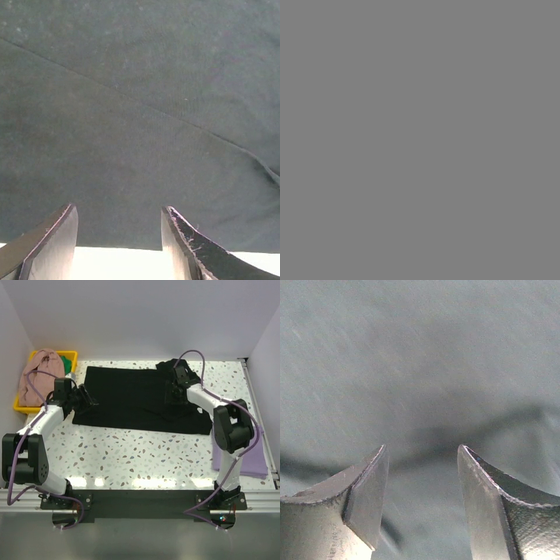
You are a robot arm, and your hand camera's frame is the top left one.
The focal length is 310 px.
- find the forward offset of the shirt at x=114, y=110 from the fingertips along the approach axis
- 11.4cm
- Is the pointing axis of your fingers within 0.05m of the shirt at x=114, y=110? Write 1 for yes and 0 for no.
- 1
